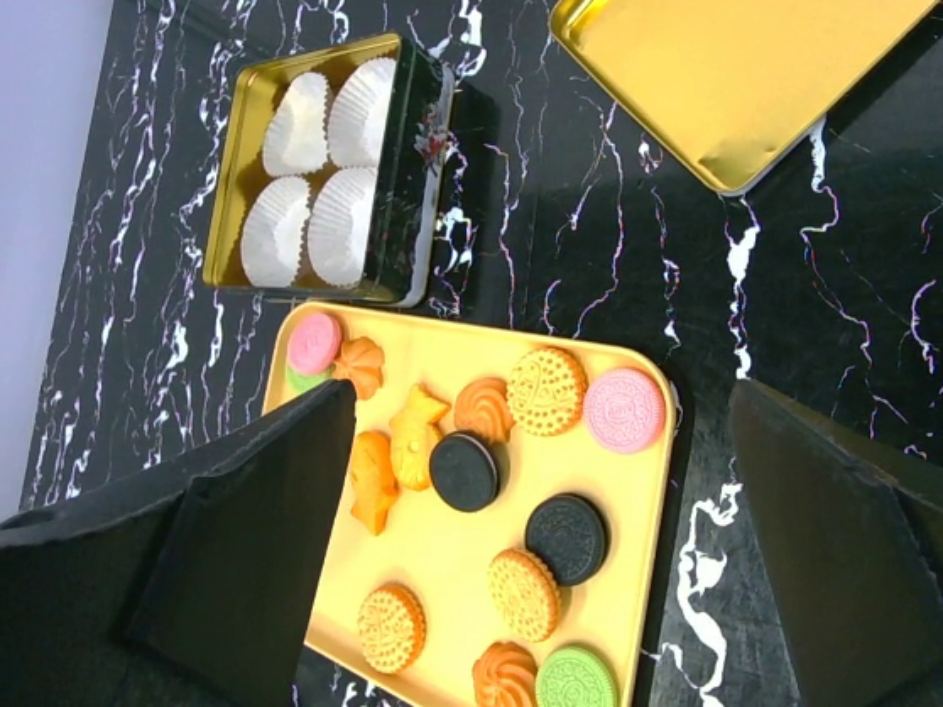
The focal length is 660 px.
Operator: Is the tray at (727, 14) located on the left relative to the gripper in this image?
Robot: nope
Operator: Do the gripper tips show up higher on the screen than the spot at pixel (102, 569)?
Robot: yep
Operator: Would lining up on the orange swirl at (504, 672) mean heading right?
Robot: nope
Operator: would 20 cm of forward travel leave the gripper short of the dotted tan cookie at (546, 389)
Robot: nope
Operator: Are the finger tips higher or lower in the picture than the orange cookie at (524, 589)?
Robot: higher
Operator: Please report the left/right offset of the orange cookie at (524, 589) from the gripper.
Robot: left 1.0 cm
